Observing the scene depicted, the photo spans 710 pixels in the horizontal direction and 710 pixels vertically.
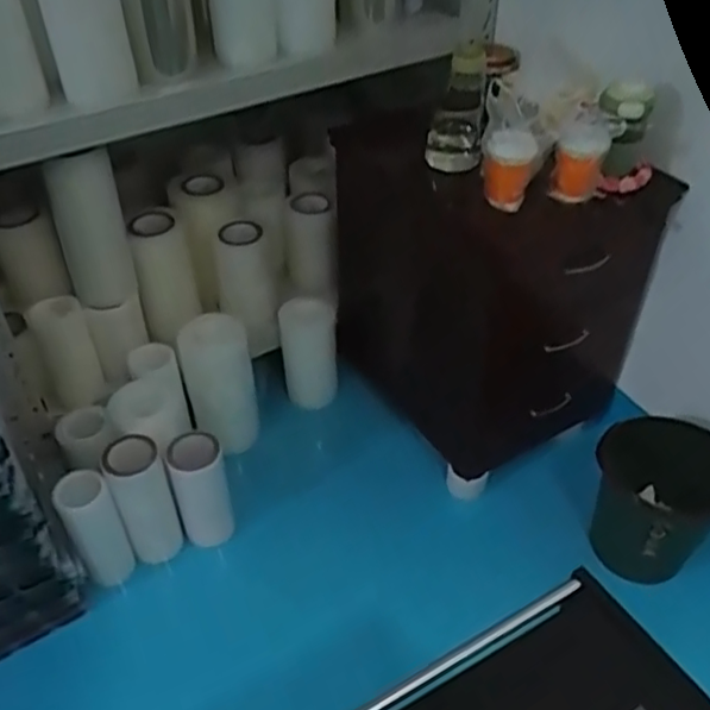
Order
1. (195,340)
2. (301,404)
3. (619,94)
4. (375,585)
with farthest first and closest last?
(301,404) > (375,585) > (195,340) > (619,94)

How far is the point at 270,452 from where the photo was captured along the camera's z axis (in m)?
1.858

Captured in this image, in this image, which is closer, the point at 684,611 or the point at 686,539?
the point at 686,539

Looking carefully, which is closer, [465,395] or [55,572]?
[55,572]

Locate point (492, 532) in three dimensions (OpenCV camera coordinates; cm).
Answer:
(34.6, 44.5, 181.4)

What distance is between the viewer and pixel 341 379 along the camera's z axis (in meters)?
1.890

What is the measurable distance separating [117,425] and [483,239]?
0.868 m

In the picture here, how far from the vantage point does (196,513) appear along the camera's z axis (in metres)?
1.505

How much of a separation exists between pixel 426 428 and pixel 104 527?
29.73 inches

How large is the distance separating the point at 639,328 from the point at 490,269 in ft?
1.226

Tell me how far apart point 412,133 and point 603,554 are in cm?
96.3

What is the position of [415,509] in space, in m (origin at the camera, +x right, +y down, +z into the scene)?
(0.141, 0.361, 1.684)

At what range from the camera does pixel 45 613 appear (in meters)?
1.340

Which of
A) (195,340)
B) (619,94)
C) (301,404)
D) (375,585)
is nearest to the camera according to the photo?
(619,94)

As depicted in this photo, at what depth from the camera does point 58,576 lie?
1.299 meters

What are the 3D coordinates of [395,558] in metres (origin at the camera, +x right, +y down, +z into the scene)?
(0.096, 0.484, 1.713)

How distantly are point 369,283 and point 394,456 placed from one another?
41.9 cm

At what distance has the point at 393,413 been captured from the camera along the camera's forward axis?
178.8cm

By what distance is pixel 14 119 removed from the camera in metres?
1.247

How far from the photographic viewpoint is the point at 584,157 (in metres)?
1.244

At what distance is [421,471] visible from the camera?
1.718 metres

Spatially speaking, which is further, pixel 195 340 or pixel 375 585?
pixel 375 585

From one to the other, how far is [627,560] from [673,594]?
0.864ft
